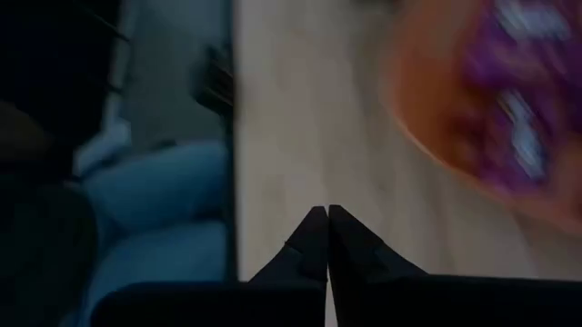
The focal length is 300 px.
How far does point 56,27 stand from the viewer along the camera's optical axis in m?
2.089

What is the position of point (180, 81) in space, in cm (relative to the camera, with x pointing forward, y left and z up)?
(187.7, 71.7, 53.3)

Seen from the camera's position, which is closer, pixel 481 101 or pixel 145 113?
pixel 481 101

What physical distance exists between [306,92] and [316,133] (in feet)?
0.170

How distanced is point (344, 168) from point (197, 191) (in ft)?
1.830

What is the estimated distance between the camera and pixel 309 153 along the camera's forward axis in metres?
0.295

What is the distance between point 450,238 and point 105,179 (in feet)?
2.689

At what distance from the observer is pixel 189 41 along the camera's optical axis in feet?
6.416

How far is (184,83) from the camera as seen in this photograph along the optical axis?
185.0 centimetres

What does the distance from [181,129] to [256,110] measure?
4.962 ft

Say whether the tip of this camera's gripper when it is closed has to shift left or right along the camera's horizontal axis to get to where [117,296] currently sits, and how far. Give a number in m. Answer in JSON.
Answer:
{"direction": "left", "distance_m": 0.032}

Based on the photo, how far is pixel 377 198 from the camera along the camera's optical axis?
24.8cm

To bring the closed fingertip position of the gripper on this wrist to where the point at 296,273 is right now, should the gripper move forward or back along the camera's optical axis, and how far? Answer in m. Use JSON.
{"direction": "back", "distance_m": 0.050}

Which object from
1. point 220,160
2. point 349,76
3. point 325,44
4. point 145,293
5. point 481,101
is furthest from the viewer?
point 220,160

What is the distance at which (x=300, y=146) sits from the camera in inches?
11.90

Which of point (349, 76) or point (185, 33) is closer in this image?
point (349, 76)

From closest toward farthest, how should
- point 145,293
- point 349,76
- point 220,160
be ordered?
point 145,293, point 349,76, point 220,160

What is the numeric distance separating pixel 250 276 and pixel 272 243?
1.57 inches

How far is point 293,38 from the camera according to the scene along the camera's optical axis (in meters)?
0.350

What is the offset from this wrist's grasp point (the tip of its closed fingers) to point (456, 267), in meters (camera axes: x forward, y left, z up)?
(0.097, -0.104, -0.054)

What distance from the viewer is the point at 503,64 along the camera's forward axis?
0.208 metres

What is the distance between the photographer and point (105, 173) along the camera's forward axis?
30.67 inches

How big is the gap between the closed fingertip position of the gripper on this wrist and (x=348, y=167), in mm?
166

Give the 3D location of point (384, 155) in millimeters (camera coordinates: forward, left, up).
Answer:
(255, -79, 8)

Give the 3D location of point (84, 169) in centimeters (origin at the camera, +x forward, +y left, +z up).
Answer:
(90.3, 64.4, -1.4)

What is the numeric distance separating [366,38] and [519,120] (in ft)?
0.522

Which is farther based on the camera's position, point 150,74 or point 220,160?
point 150,74
